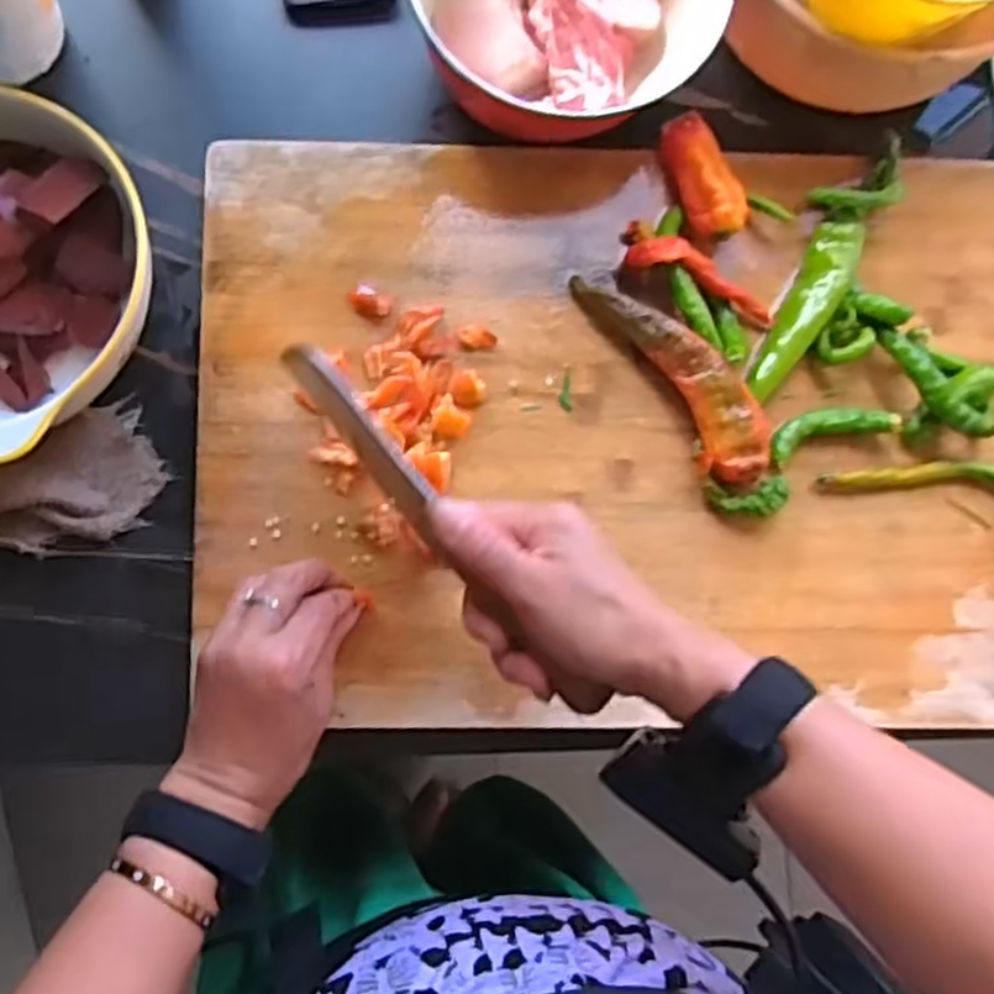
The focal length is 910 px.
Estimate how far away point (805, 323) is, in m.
0.508
